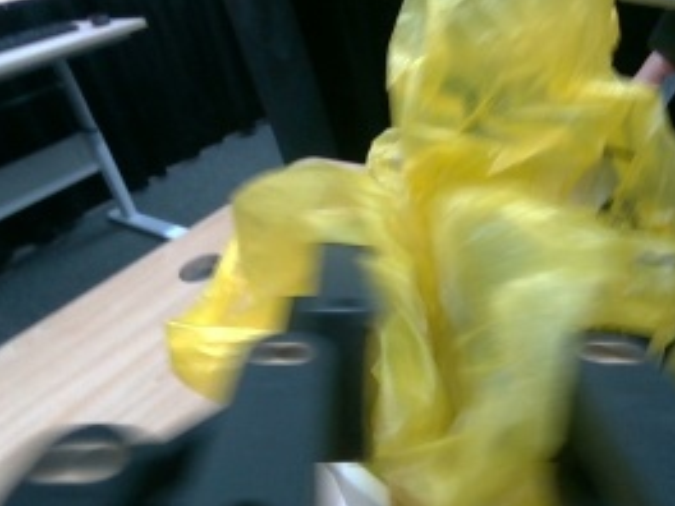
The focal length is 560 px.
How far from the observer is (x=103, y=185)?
7.746 ft

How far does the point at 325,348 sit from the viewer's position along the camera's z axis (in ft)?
0.264

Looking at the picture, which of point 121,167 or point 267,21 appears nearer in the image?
point 267,21

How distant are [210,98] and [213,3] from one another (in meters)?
0.422

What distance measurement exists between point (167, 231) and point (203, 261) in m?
1.596

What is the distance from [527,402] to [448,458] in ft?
0.049

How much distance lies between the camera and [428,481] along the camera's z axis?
8.3cm

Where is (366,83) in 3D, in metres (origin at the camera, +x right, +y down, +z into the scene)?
(0.085, -0.478, 1.567)

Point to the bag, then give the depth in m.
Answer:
(517, 210), 0.096 m

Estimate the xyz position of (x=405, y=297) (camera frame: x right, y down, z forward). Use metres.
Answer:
(0.012, 0.008, 0.098)

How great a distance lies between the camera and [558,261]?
0.297 feet

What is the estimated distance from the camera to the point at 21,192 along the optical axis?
1951mm

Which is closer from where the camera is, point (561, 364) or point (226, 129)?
point (561, 364)

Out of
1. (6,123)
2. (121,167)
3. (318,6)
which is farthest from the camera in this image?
(121,167)

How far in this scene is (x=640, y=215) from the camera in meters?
0.114

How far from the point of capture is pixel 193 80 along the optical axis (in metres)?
2.609

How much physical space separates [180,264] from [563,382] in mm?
547

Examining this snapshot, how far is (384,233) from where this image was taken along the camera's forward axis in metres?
0.118
